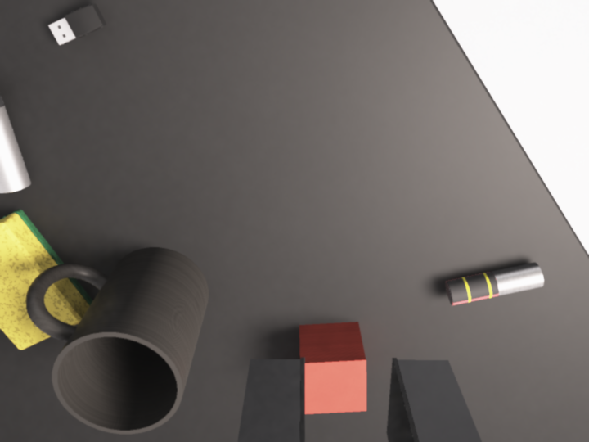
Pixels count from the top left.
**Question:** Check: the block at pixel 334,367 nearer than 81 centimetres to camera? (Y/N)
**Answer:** Y

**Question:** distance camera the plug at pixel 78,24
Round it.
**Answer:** 31 centimetres

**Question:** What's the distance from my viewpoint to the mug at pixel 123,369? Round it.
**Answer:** 36 centimetres

